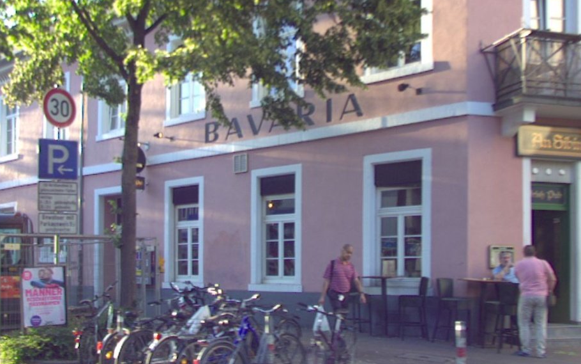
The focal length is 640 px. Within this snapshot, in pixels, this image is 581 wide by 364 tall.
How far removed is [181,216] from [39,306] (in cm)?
827

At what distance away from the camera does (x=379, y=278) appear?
43.2 ft

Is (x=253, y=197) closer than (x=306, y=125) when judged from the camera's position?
No

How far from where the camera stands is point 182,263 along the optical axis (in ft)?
56.1

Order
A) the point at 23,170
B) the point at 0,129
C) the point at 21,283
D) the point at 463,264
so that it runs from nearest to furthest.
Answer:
the point at 21,283, the point at 463,264, the point at 23,170, the point at 0,129

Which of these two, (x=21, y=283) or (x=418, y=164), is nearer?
(x=21, y=283)

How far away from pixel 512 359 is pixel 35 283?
7507mm

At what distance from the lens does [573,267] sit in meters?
13.0

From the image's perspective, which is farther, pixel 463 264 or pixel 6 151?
pixel 6 151

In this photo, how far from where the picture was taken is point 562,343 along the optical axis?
11905 millimetres

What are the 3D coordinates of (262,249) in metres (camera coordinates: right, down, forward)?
(-0.69, 1.55, 15.05)

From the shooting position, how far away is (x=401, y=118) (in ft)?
42.8

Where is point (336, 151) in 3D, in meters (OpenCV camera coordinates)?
(0.95, -0.60, 13.91)

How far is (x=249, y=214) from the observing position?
1510 centimetres

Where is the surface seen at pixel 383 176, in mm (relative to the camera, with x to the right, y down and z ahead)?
(1867, -76, 13372)

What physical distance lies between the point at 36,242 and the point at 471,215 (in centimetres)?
793

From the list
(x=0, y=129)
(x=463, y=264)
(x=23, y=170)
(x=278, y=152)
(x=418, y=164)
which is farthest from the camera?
(x=0, y=129)

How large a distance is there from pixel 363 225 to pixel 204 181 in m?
4.67

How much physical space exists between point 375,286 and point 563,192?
4.05m

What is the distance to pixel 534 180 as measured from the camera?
1287cm

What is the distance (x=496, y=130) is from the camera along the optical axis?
12.5m

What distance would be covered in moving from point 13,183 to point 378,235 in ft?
46.0

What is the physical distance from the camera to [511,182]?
40.9 ft
